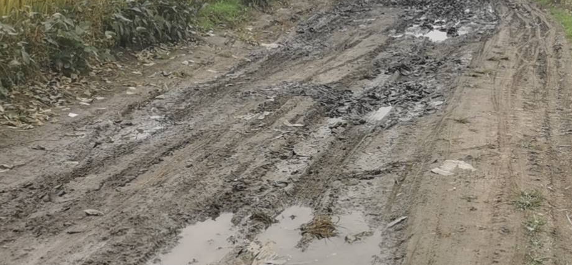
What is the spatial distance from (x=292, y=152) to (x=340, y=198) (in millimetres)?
1029

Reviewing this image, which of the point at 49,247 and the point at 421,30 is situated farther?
the point at 421,30

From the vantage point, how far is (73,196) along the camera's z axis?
4907 mm

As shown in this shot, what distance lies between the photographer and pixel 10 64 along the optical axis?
7.06m

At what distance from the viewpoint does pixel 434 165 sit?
5102 mm

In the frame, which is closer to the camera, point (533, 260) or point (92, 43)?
point (533, 260)

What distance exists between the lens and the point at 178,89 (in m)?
7.81

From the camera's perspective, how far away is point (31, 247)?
13.6 ft

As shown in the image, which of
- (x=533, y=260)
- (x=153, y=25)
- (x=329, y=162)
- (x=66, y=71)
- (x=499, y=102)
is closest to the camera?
(x=533, y=260)

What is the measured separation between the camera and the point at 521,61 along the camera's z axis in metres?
8.57

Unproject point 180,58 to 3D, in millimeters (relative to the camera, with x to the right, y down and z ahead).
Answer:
(-1352, -973, 9261)

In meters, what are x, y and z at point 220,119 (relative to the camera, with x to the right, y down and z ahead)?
(-0.60, -0.12, 6.61)

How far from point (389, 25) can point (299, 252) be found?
8.55 m

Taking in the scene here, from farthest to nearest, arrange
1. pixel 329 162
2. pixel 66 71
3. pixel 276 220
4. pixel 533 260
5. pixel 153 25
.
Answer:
pixel 153 25, pixel 66 71, pixel 329 162, pixel 276 220, pixel 533 260

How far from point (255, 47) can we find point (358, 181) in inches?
219

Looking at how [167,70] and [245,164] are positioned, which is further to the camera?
[167,70]

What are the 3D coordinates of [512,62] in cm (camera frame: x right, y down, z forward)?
(300, -93, 854)

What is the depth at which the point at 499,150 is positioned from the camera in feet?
17.5

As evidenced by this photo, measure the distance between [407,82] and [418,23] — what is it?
4580 millimetres

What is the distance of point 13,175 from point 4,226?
3.09ft

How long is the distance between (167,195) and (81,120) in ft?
7.27

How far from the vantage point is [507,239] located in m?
3.87

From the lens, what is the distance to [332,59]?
30.1 feet
